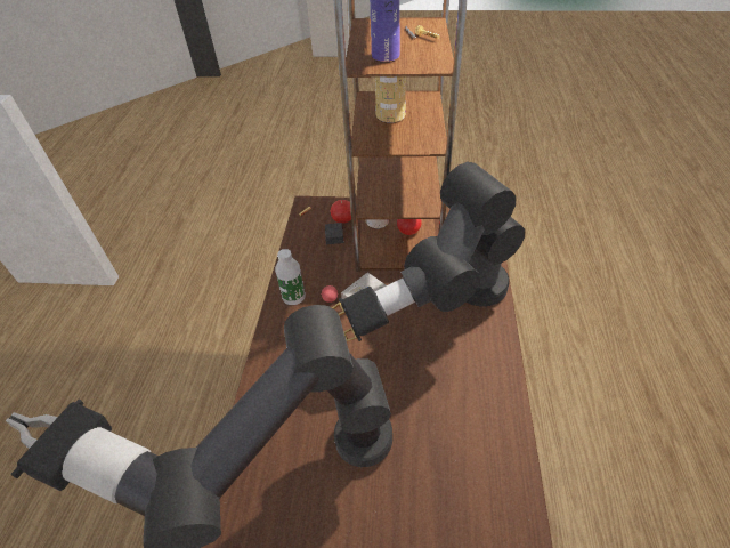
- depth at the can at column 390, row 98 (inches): 41.3
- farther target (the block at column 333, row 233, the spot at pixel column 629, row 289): spot at pixel column 629, row 289
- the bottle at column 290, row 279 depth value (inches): 44.3
